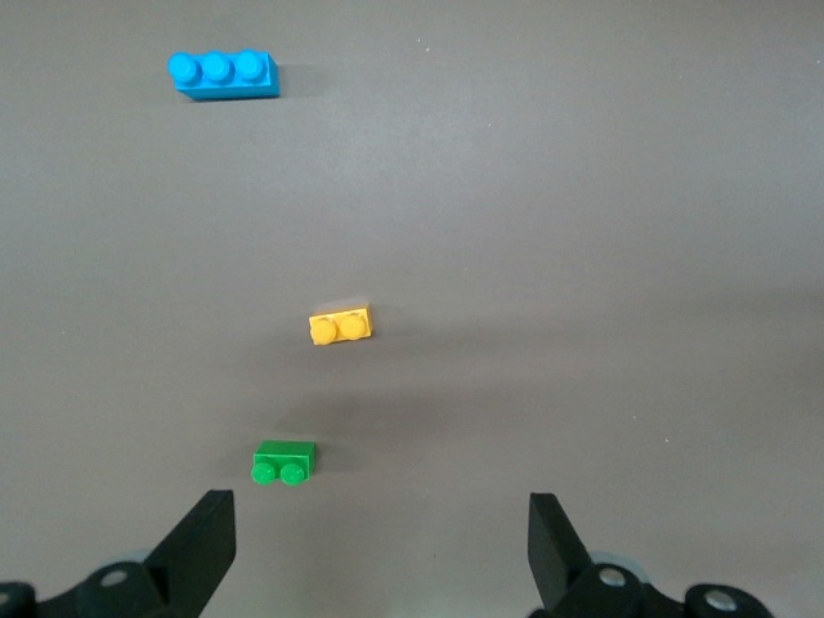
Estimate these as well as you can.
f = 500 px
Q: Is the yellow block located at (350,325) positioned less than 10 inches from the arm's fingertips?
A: no
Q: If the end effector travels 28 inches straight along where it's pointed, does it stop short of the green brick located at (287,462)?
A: no
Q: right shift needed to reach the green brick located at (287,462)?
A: no
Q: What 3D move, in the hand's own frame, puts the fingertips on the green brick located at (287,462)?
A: left by 5.3 inches, then down by 5.5 inches, then forward by 15.1 inches
